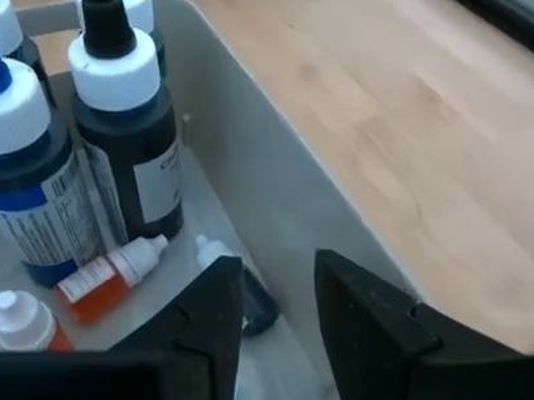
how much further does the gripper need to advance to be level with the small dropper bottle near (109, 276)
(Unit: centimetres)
Close to 5 cm.
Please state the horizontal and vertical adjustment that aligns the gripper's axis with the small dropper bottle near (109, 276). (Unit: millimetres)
It's 64 mm left and 37 mm down in the gripper's frame.
